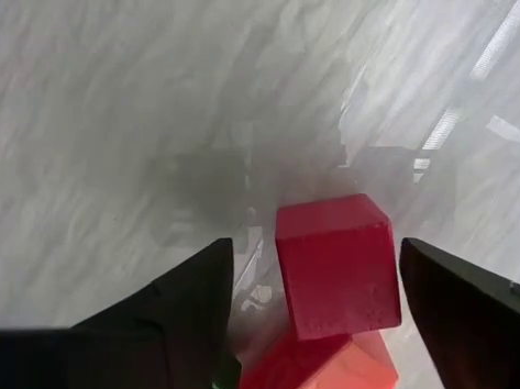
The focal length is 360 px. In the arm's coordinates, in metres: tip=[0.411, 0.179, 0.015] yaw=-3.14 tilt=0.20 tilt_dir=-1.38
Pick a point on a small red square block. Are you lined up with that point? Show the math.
Small red square block: pixel (336, 279)
Going straight down, the gripper lands at: (313, 258)
Offset right in the picture ~ 0.005 m
Offset up in the picture ~ 0.000 m
Picture right, in the arm's axes = (cos(yaw), sin(yaw)) = (cos(-3.14), sin(-3.14)) = (-1.000, -0.002)
Picture up, in the arm's axes = (-sin(yaw), cos(yaw)) = (0.002, -1.000)
Move = offset right * picture right + offset up * picture up = 0.005 * (-1.000, -0.002) + 0.000 * (0.002, -1.000) = (-0.005, 0.000) m
New position = tip + move = (0.411, 0.179) + (-0.005, 0.000) = (0.406, 0.179) m
Distance to move = sqrt((-0.005)**2 + 0.000**2) = 0.005 m
Lined up (within 0.02 m)? 0.005 < 0.02, so yes
